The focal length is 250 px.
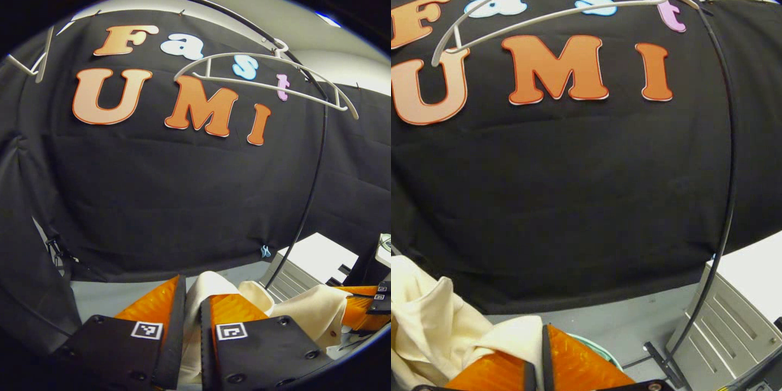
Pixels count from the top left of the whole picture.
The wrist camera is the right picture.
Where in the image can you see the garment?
[424,319]

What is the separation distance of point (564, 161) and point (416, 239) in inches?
26.54

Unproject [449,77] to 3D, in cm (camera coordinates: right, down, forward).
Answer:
(-43.2, -47.6, 64.6)

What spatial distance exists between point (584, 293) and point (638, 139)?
831 mm

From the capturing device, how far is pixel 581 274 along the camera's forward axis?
1.04m

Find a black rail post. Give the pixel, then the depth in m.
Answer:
(731, 190), 0.519 m

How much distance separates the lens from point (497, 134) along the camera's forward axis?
762 mm

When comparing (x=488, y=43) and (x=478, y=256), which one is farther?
(x=478, y=256)

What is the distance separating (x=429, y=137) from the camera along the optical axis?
691 mm

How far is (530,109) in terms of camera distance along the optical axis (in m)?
0.77

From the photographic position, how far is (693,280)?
4.078 ft

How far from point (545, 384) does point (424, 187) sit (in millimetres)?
889

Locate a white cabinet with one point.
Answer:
(767, 281)

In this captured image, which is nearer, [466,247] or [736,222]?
[466,247]

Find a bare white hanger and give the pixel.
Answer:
(538, 11)

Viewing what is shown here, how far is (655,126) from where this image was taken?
3.088ft

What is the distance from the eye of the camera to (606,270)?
1.07m

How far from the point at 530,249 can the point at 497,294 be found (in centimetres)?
35.8

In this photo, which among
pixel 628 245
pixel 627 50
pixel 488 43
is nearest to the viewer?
pixel 488 43

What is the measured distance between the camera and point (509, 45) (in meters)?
0.67

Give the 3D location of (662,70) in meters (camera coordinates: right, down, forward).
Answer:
(0.363, -0.618, 0.900)

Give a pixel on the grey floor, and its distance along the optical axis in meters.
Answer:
(623, 323), 0.997 meters
